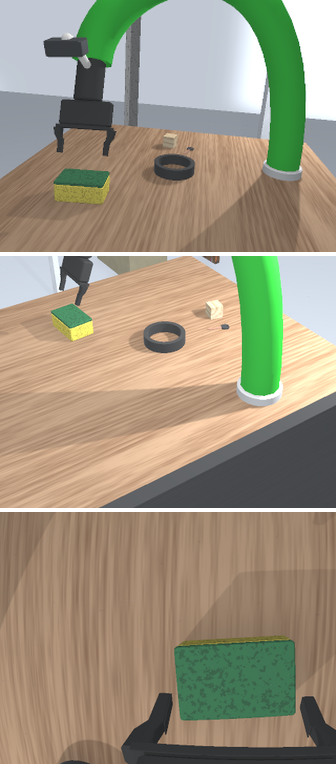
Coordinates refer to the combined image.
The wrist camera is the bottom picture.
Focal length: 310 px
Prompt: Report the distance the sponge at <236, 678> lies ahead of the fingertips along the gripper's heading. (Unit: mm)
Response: Approximately 43 millimeters

